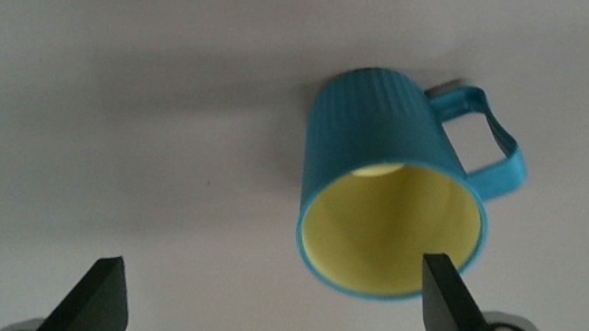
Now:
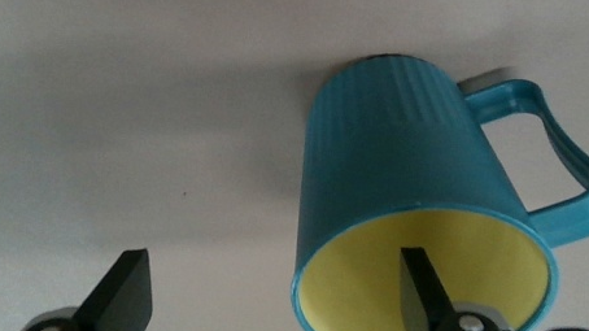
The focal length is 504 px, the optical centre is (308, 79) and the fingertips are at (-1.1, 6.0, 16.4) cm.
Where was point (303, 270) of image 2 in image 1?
[305, 213]
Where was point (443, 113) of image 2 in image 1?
[409, 108]
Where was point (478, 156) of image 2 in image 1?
[434, 137]
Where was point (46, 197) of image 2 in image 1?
[94, 187]
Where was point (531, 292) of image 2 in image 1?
[469, 235]
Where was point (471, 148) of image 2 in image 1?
[430, 132]
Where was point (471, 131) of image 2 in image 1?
[430, 121]
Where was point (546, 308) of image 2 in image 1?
[481, 248]
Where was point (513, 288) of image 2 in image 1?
[459, 235]
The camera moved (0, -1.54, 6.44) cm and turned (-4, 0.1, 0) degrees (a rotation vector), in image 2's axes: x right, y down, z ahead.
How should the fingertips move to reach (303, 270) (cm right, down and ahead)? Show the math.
In image 1: (305, 213)
Lens distortion: small
With the camera's turn undone = (305, 213) rotated by (4, -0.1, 0) degrees = (304, 176)
Shift in y = 176 - 270 = -94 px
Pixels from centre = 176 - 79 = 97 px
Depth = (focal length * move down - pixels from centre * move ahead) / shift = (504 * (-1.54) - 97 * 6.44) / (-94) = (-776.16 - 624.68) / (-94) = -1400.84 / (-94) = 14.9 cm
Right of the camera = (x - centre x) * depth / focal length = (303 - 308) * 14.9 / 504 = -0.1 cm
Down from the camera = (y - centre y) * depth / focal length = (270 - 79) * 14.9 / 504 = 5.6 cm
Offset = (right, down, depth) - fingertips = (-0.1, 5.6, 14.9) - (-1.1, 6.0, 16.4) = (1.0, -0.4, -1.5) cm
Between the fingers? yes
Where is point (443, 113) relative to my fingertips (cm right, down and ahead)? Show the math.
In image 1: (409, 108)
Lens distortion: small
With the camera's turn undone = (409, 108) rotated by (4, -0.1, 0) degrees = (408, 73)
Shift in y = 73 - 113 = -40 px
Pixels from centre = 73 - 79 = -6 px
Depth = (focal length * move down - pixels from centre * move ahead) / shift = (504 * (-1.54) - (-6) * 6.44) / (-40) = (-776.16 - (-38.64)) / (-40) = -737.52 / (-40) = 18.4 cm
Right of the camera = (x - centre x) * depth / focal length = (443 - 308) * 18.4 / 504 = 4.9 cm
Down from the camera = (y - centre y) * depth / focal length = (113 - 79) * 18.4 / 504 = 1.2 cm
Offset = (right, down, depth) - fingertips = (4.9, 1.2, 18.4) - (-1.1, 6.0, 16.4) = (6.0, -4.8, 2.0) cm
Between the fingers? no
